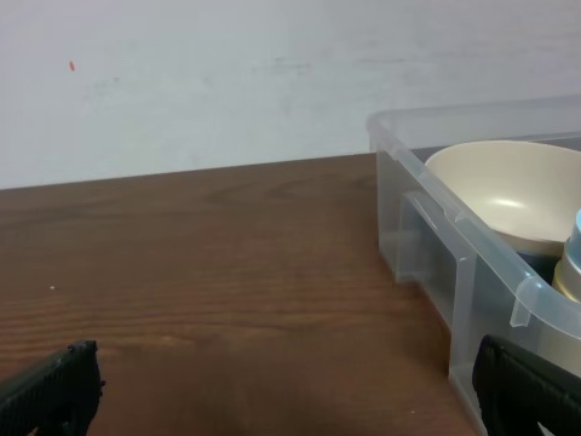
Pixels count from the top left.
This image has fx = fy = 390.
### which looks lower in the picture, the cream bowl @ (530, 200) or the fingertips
the fingertips

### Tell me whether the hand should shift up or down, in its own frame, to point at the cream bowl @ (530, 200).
down

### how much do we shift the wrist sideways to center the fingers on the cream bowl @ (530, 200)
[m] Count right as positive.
0.241

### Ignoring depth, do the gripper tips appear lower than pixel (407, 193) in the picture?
yes

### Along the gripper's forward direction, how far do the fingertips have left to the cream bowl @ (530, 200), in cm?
27.3

